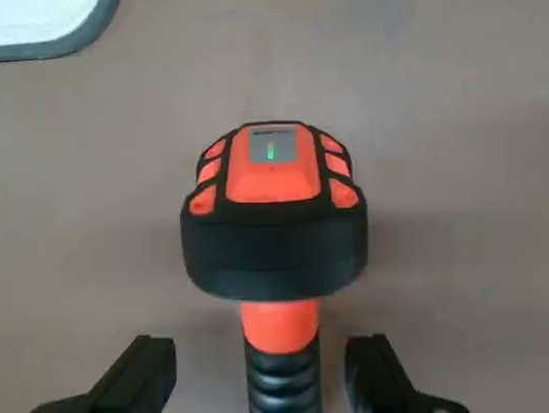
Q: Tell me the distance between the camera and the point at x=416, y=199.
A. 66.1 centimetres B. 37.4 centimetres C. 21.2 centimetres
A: C
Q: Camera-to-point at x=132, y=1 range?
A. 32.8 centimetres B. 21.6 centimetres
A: B
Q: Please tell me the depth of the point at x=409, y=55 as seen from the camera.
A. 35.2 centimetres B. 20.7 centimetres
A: B
